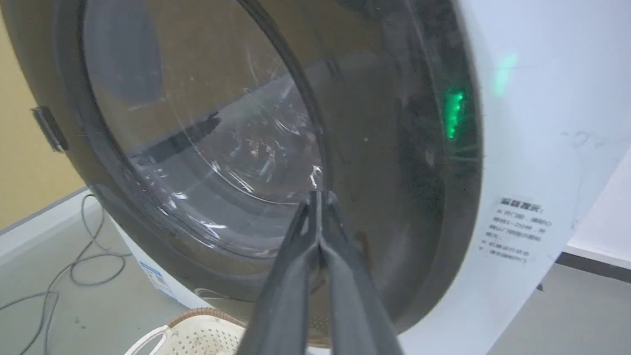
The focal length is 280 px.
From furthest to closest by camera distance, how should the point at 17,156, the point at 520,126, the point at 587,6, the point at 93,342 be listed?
the point at 17,156, the point at 93,342, the point at 520,126, the point at 587,6

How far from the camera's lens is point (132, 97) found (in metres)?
0.320

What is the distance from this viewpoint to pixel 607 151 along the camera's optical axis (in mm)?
134

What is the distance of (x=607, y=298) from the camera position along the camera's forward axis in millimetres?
613

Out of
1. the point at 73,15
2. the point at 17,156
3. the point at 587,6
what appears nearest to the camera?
the point at 587,6

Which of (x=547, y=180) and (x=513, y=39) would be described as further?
(x=547, y=180)

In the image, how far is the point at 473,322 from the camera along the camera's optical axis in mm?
239

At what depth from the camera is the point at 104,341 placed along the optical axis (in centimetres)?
57.6

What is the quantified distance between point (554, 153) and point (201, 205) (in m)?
0.378

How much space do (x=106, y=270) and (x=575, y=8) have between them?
99.6cm

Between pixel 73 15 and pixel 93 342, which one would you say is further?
pixel 93 342

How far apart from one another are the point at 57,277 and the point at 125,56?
0.792 metres

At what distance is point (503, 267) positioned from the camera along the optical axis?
0.195m

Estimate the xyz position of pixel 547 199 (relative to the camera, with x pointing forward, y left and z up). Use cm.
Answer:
(15.9, -13.8, -1.3)

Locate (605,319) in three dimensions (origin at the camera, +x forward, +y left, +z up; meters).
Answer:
(0.572, -0.659, -0.321)

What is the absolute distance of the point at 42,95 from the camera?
30.8 cm

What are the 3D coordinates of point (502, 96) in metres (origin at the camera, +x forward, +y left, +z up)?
(0.144, -0.099, 0.043)

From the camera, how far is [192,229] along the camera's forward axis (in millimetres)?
380

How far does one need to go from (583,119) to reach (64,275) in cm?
107.2

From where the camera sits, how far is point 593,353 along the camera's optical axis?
51.7 centimetres

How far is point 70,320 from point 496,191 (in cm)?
89.8

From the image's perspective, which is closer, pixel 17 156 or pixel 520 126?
pixel 520 126

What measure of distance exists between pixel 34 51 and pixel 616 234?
1084 mm
